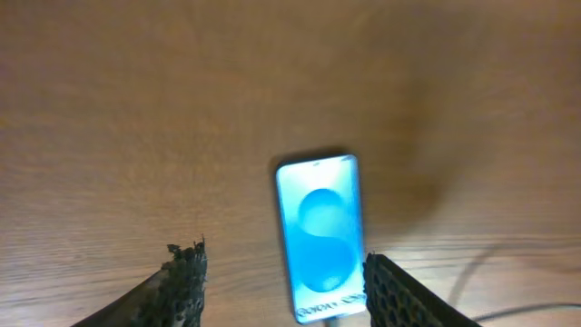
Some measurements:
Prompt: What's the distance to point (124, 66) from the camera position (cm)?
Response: about 22.3 cm

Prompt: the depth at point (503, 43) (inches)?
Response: about 12.0 in

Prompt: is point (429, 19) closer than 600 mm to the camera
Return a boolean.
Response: true

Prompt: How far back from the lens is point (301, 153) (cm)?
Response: about 26.6 cm

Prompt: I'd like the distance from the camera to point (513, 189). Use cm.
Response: about 33.3 cm

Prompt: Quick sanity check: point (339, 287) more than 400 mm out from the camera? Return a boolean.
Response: false

